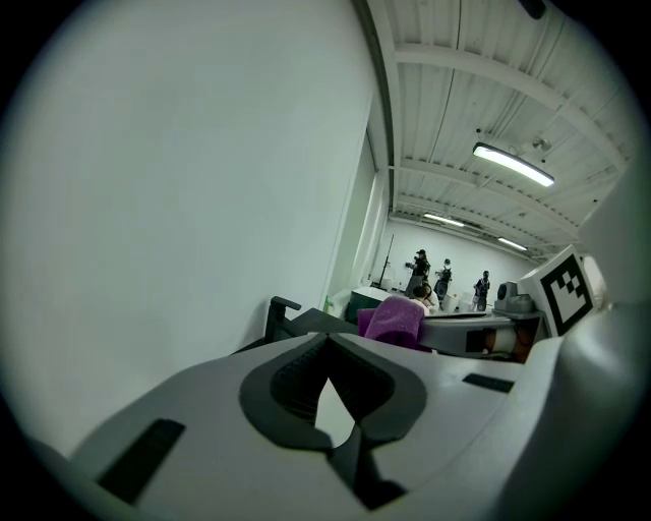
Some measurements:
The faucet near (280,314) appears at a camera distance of 0.499 m.
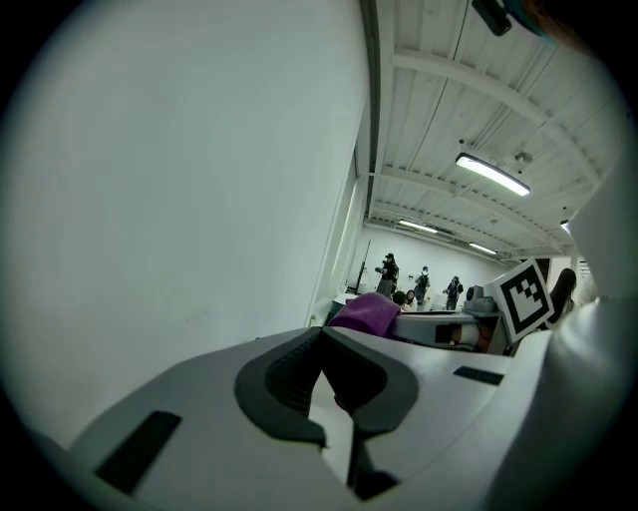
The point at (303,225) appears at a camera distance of 0.498 m.
